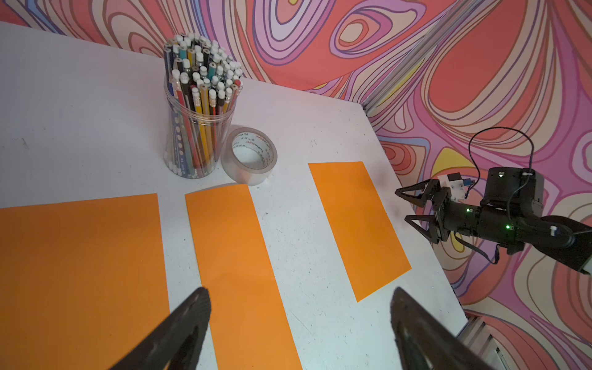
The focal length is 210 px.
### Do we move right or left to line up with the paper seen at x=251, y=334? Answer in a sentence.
With the gripper as reference, the paper seen at x=251, y=334 sits to the left.

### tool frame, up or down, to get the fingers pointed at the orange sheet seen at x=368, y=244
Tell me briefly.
The gripper should go down.

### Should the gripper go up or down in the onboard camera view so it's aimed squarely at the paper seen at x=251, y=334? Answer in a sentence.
For the fingers to point right at the paper seen at x=251, y=334, the wrist-cam view says move down.

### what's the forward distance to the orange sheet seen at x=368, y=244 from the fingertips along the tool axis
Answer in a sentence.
The forward distance from the fingertips along the tool axis to the orange sheet seen at x=368, y=244 is 30.7 cm.

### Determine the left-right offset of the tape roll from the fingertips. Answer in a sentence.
Measured left/right from the fingertips, the tape roll sits 9.7 cm left.

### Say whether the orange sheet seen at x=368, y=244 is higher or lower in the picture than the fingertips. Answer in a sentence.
In the picture, the orange sheet seen at x=368, y=244 appears higher than the fingertips.

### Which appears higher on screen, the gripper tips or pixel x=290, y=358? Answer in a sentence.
The gripper tips are higher in the photo.

